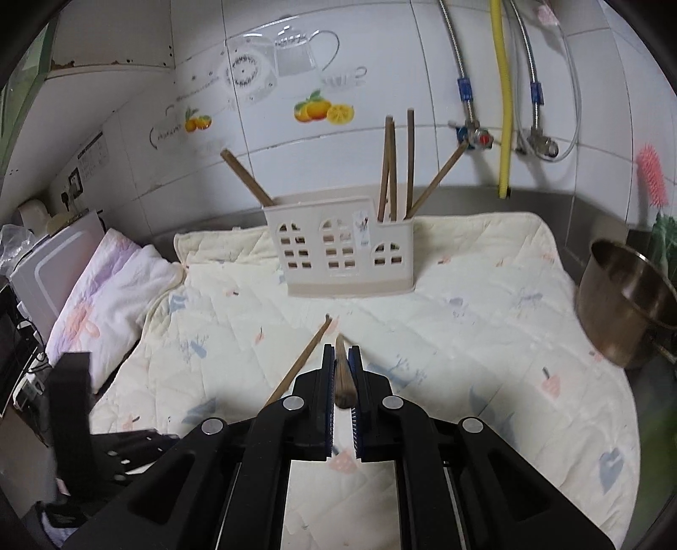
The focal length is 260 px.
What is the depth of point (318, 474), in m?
0.175
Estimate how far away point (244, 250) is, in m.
0.471
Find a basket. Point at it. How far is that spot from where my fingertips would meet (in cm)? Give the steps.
Where the fingertips would meet: pixel (339, 359), depth ≈ 12.9 cm
Basket: pixel (332, 247), depth ≈ 33.7 cm
Forward = object depth − fingertip depth = 33.7 − 12.9 = 20.8 cm
Right of the fingertips ≈ -0.7 cm
Down from the fingertips ≈ -8.9 cm
Distance = √(forward² + right² + down²) = √(20.8² + (-0.7)² + (-8.9)²) = 22.6 cm
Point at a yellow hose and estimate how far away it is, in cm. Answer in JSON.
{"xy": [506, 109], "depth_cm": 28.9}
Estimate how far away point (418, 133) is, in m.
0.366
